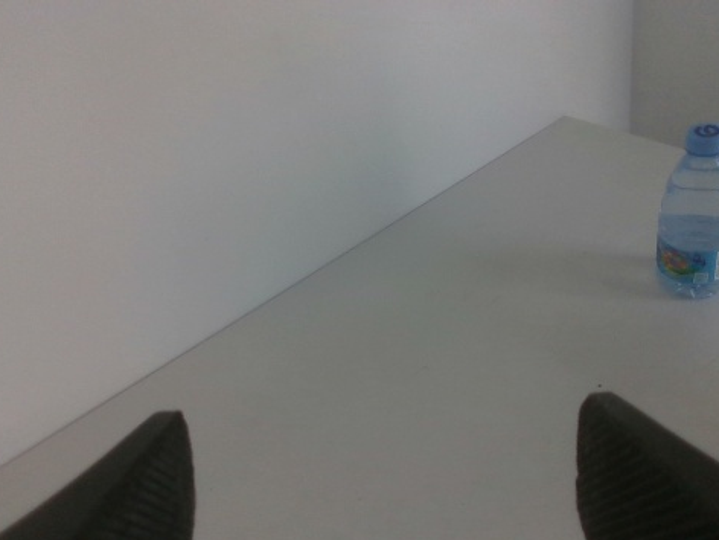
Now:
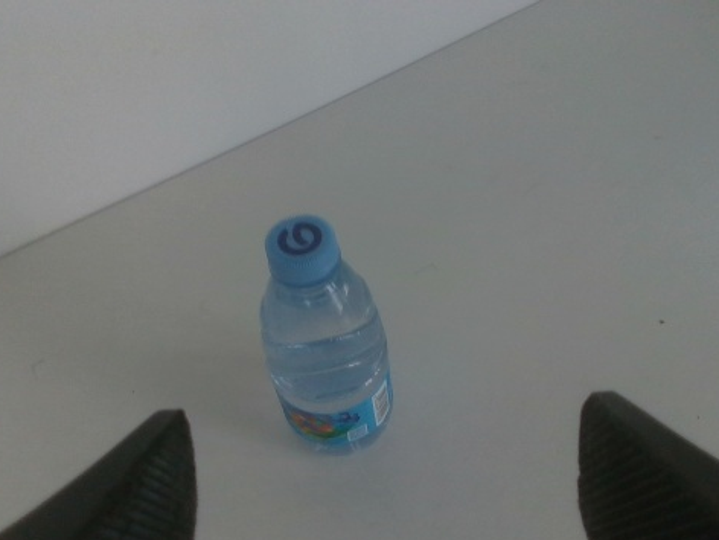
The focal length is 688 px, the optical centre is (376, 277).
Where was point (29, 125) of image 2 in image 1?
[116, 304]
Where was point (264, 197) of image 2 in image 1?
[291, 334]
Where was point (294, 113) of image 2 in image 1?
[307, 268]
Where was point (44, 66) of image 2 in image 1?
[127, 260]
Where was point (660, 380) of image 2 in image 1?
hidden
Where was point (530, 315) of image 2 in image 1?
[502, 391]
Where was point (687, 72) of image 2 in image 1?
[604, 195]
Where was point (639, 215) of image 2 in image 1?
[577, 306]
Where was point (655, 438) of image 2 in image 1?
on the gripper
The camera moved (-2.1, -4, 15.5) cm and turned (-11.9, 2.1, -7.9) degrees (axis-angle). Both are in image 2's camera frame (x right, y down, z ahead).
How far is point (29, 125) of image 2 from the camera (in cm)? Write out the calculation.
Match in image 1: (116, 304)
Lens distortion: small
Corrected for the turn = (116, 304) rotated by (11.9, -2.1, 7.9) degrees = (90, 120)
Disparity in x = 90 − 29 = 61 px
Pixels from centre = 90 − 376 = -286 px
Depth = (focal length × move right − pixels from centre × move ahead) / disparity = (688 × (-2.1) − (-286) × 15.5) / 61 = (-1444.8 − (-4433)) / 61 = 2988.2 / 61 = 49.0 cm
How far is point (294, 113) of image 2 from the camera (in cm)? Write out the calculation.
Match in image 1: (307, 268)
Lens distortion: small
Corrected for the turn = (307, 268) rotated by (11.9, -2.1, 7.9) degrees = (291, 111)
Disparity in x = 291 − 294 = -3 px, too small to triangulate
Depth ≈ 61.3 cm
